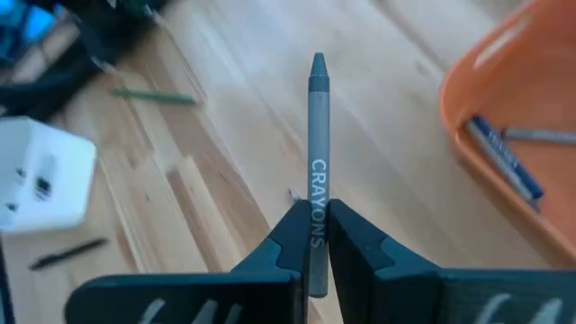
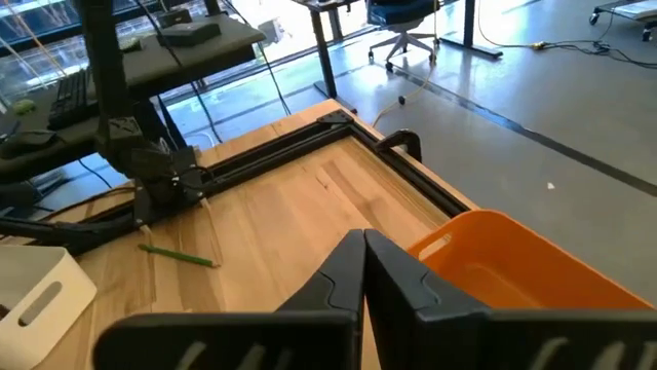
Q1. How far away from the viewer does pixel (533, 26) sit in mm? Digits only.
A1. 3131

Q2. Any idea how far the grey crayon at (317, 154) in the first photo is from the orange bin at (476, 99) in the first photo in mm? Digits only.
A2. 219

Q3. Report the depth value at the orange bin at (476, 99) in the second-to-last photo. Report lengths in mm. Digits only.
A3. 248

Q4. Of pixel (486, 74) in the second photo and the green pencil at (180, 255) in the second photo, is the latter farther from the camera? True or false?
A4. False

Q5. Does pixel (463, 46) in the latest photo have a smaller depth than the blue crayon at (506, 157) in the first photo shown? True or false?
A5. False

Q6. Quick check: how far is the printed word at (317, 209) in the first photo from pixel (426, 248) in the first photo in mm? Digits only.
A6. 189

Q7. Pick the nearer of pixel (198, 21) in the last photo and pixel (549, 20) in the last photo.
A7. pixel (198, 21) in the last photo

